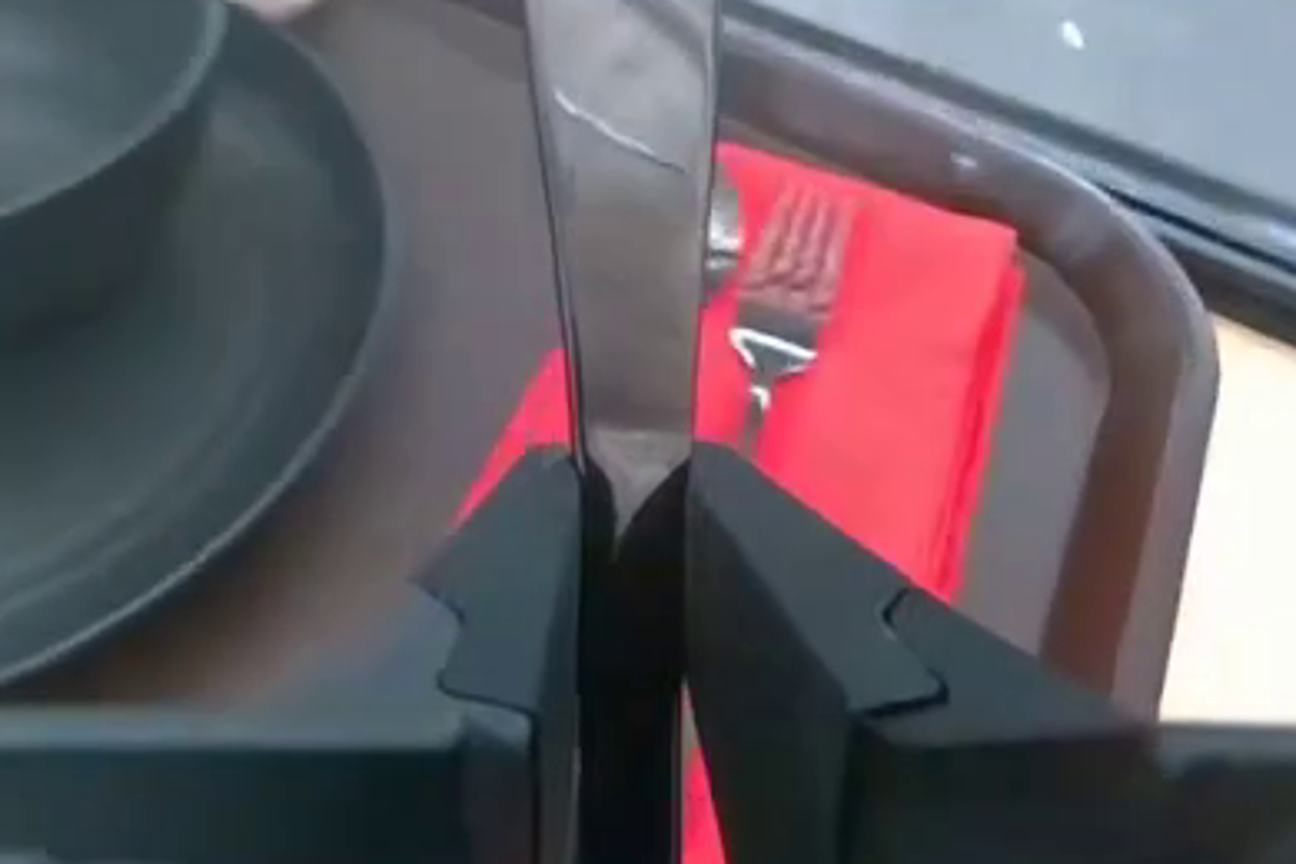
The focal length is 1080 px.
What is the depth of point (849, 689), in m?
0.063
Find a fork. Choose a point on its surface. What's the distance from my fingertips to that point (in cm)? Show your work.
Where the fingertips would meet: at (628, 518), depth ≈ 10.9 cm
Fork: at (795, 267), depth ≈ 33.0 cm
Forward = object depth − fingertip depth = 33.0 − 10.9 = 22.1 cm
Right of the fingertips ≈ 7.3 cm
Down from the fingertips ≈ -3.9 cm
Straight-line distance = √(forward² + right² + down²) = √(22.1² + 7.3² + (-3.9)²) = 23.6 cm
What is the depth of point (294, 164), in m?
0.328
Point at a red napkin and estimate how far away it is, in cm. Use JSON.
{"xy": [875, 436], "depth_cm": 28.8}
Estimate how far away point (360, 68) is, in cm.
38.4
